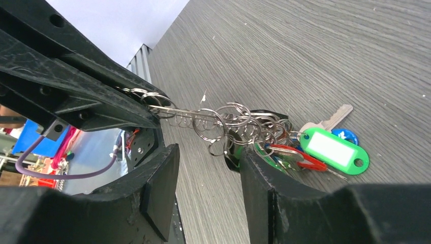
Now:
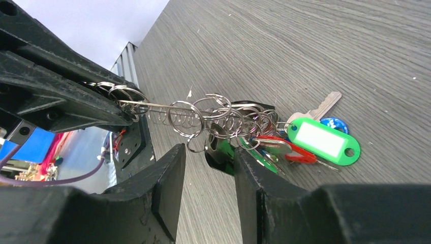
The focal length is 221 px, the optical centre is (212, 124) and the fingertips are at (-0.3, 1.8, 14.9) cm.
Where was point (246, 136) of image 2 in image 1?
[261, 143]
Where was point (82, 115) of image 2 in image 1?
[112, 116]
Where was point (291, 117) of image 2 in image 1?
[304, 126]
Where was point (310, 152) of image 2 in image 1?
[321, 161]
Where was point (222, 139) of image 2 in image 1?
[240, 145]
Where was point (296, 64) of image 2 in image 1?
[310, 75]
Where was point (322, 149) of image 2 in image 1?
[332, 158]
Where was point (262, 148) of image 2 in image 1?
[275, 155]
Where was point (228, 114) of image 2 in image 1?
[247, 122]
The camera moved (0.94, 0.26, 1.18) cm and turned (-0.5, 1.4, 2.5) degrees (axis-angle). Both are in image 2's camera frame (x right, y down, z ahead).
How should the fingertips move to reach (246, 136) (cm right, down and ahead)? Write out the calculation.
Same point in image 1: (261, 143)
Lens distortion: small
Corrected for the turn = (261, 143) rotated by (0.5, -1.4, -2.5) degrees = (256, 139)
Disparity in x = 256 − 246 = 10 px
Pixels from centre = 256 − 212 = 44 px
Depth = (focal length × move right − pixels from centre × move ahead) ÷ disparity = (221 × 0.94 − 44 × 1.18) ÷ 10 = (207.74 − 51.92) ÷ 10 = 155.82 ÷ 10 = 15.6 cm
Right of the camera = (x − centre x) × depth ÷ focal length = (246 − 212) × 15.6 ÷ 221 = 2.4 cm
Down from the camera = (y − centre y) × depth ÷ focal length = (136 − 124) × 15.6 ÷ 221 = 0.8 cm
From the fingertips = (right, down, depth) − fingertips = (2.4, 0.8, 15.6) − (-0.3, 1.8, 14.9) = (2.7, -1.0, 0.7) cm
Between the fingers? maybe
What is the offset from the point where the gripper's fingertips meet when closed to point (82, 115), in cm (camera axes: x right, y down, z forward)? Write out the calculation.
Same point in image 1: (112, 116)
Lens distortion: small
Corrected for the turn = (112, 116) rotated by (0.5, -1.4, -2.5) degrees = (105, 119)
Disparity in x = 105 − 82 = 23 px
Pixels from centre = 105 − 212 = -107 px
Depth = (focal length × move right − pixels from centre × move ahead) ÷ disparity = (221 × 0.94 − (-107) × 1.18) ÷ 23 = (207.74 − (-126.26)) ÷ 23 = 334 ÷ 23 = 14.5 cm
Right of the camera = (x − centre x) × depth ÷ focal length = (82 − 212) × 14.5 ÷ 221 = -8.5 cm
Down from the camera = (y − centre y) × depth ÷ focal length = (115 − 124) × 14.5 ÷ 221 = -0.6 cm
From the fingertips = (right, down, depth) − fingertips = (-8.5, -0.6, 14.5) − (-0.3, 1.8, 14.9) = (-8.2, -2.4, -0.4) cm
Between the fingers? no
